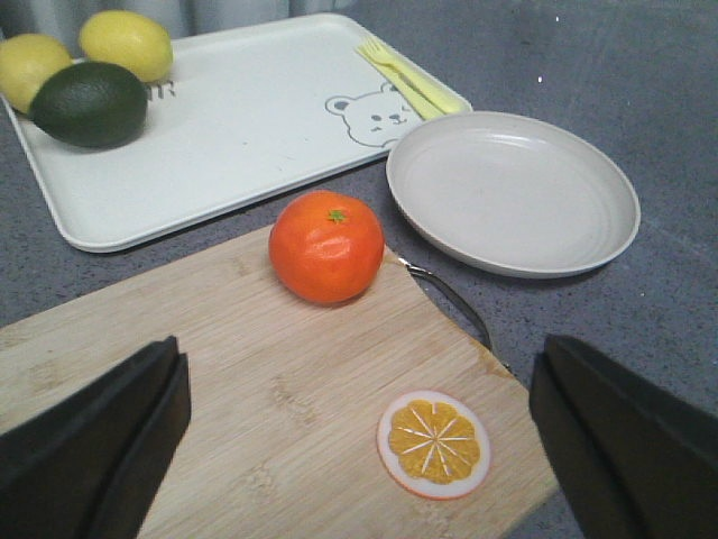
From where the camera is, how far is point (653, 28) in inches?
29.46

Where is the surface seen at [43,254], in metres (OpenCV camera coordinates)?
(-0.215, 0.007, 0.377)

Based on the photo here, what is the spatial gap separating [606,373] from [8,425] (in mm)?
295

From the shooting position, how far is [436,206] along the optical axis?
1.461 feet

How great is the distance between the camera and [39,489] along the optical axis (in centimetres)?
6.5

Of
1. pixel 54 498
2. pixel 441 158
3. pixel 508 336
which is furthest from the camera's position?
pixel 441 158

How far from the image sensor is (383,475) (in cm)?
27.5

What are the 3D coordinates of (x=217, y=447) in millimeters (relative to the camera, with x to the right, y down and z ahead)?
(-72, 102, 278)

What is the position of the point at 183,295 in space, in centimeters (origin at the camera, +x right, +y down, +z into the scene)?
(-11.0, 3.2, 34.3)

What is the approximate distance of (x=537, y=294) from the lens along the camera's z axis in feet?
1.28

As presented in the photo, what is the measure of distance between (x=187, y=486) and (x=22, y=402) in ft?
0.33

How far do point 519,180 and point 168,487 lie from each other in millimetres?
358

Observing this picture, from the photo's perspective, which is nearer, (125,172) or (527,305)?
(527,305)

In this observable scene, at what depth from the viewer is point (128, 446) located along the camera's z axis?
3.32 inches

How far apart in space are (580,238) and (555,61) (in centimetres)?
31.1

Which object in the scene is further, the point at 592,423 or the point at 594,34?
the point at 594,34

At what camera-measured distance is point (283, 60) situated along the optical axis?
1.950 ft

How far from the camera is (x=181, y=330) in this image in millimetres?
325

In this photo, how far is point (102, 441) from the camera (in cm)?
7.7

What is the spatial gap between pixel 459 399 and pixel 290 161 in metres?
0.25

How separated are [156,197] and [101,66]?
0.370ft

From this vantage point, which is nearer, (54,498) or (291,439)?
(54,498)

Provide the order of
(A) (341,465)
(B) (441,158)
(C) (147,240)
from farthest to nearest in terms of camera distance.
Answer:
1. (B) (441,158)
2. (C) (147,240)
3. (A) (341,465)
